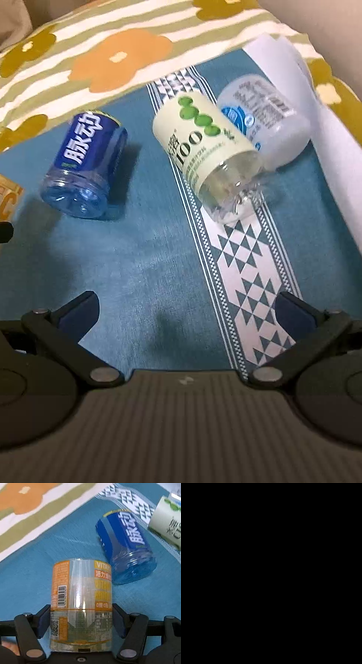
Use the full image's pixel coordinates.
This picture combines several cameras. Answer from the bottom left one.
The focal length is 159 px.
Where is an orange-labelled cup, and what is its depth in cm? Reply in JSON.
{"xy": [81, 607], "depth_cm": 12.0}
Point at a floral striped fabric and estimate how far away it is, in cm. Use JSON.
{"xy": [3, 494], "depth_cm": 57.5}
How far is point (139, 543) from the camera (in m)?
0.18
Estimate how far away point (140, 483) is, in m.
0.31
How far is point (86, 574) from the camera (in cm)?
12.8
